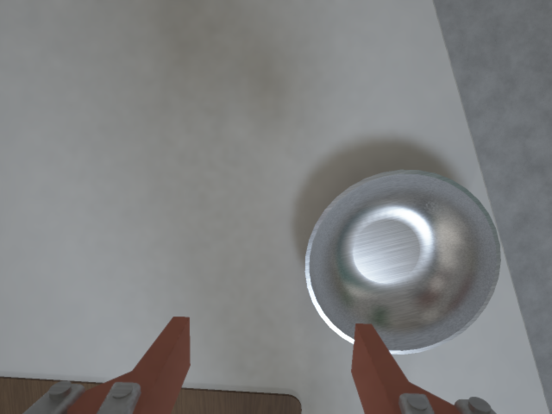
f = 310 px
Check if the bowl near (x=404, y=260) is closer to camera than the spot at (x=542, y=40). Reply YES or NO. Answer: YES.
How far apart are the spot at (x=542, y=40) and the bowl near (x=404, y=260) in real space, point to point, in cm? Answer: 95.6 cm.
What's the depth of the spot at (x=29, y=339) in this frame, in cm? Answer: 29.4 cm.
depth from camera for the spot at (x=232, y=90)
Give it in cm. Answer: 25.2 cm.
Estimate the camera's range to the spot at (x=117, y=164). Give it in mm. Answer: 265 mm.
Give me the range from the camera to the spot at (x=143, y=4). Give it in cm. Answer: 24.5 cm.
